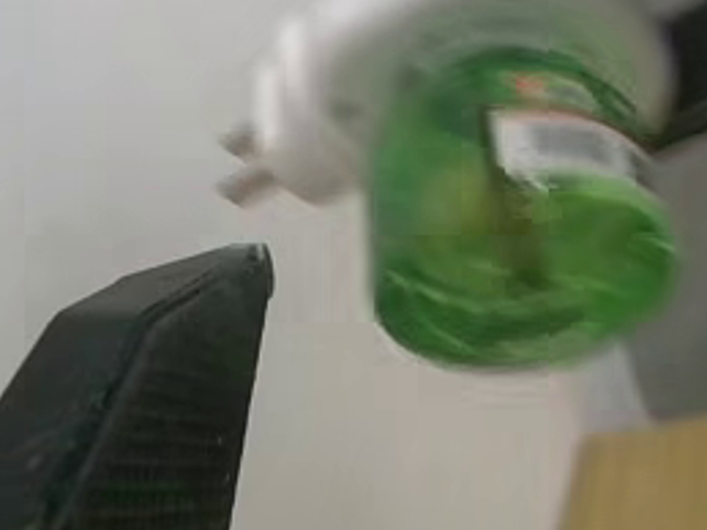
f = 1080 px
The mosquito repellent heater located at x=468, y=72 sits 13.9 cm from the camera.
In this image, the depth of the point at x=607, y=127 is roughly 12.8 cm.
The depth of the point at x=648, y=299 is 12.5 cm.
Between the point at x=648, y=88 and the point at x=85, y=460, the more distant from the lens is the point at x=648, y=88.
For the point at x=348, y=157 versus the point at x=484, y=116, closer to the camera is the point at x=484, y=116.
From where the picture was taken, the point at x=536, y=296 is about 12.6 cm away.
